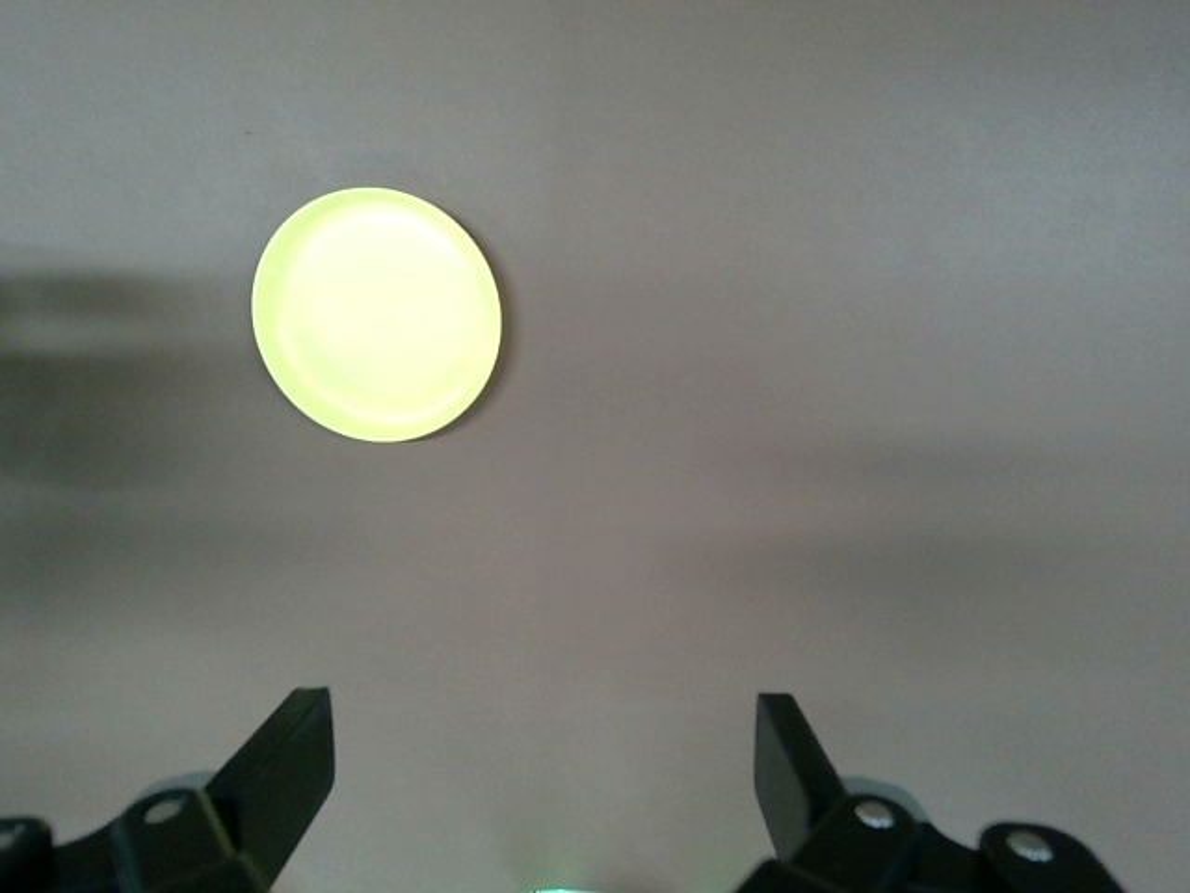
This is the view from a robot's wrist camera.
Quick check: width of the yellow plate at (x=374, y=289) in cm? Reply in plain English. Approximately 18.3 centimeters.
